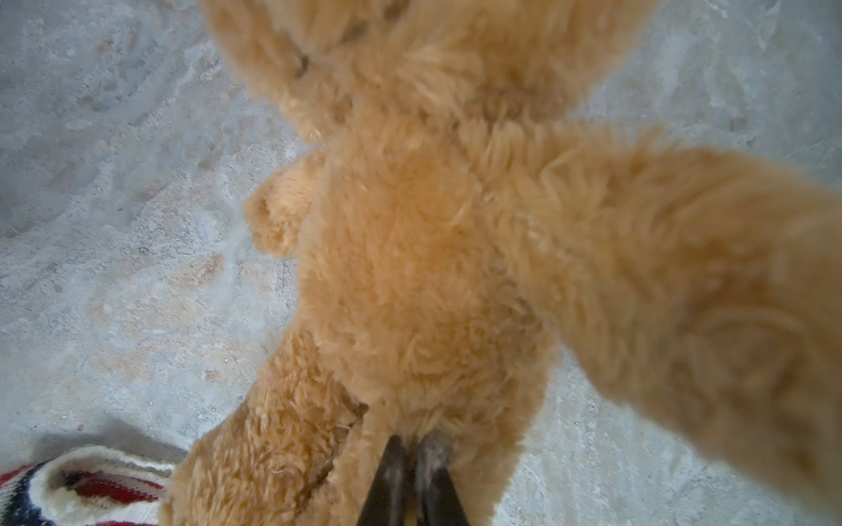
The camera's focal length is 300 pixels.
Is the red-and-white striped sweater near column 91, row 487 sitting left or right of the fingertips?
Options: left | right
left
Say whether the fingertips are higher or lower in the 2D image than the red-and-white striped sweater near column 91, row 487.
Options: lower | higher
higher
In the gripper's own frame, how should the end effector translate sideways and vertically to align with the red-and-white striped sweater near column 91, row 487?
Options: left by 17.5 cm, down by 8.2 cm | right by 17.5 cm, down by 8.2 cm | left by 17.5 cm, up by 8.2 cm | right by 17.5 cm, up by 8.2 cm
left by 17.5 cm, down by 8.2 cm
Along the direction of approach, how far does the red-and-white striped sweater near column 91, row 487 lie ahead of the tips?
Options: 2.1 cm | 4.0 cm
4.0 cm
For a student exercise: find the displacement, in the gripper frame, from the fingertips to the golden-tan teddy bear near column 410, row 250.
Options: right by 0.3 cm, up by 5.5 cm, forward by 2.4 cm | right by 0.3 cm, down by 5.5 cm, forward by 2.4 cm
right by 0.3 cm, up by 5.5 cm, forward by 2.4 cm
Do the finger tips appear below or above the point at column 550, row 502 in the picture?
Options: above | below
above
